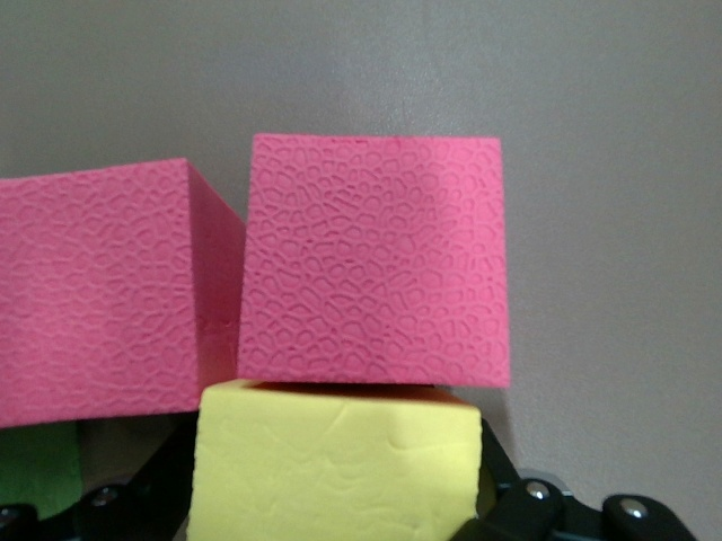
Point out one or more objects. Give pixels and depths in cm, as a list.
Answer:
- red block [378, 259]: 10.0 cm

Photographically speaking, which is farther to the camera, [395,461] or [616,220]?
[616,220]

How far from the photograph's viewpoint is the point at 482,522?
0.088m

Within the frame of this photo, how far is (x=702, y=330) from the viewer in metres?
0.157

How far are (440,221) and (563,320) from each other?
0.276 feet

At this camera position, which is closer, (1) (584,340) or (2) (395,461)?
(2) (395,461)

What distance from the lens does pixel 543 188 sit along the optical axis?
16.8 centimetres

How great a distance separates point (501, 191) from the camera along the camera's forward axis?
10.3 cm

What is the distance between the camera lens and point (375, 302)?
9.8 centimetres

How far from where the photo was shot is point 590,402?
0.500ft

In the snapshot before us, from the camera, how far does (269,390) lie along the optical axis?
0.314 ft

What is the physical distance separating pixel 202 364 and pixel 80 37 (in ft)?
0.555

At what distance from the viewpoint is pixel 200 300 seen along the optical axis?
0.100 meters

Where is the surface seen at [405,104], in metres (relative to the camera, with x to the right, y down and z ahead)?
(0.017, -0.068, 0.175)

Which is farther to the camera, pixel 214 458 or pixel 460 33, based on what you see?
pixel 460 33

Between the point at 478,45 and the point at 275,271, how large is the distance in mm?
141

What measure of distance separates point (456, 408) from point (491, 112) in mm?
127

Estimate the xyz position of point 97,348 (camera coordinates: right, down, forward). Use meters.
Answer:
(-0.058, 0.017, 0.095)
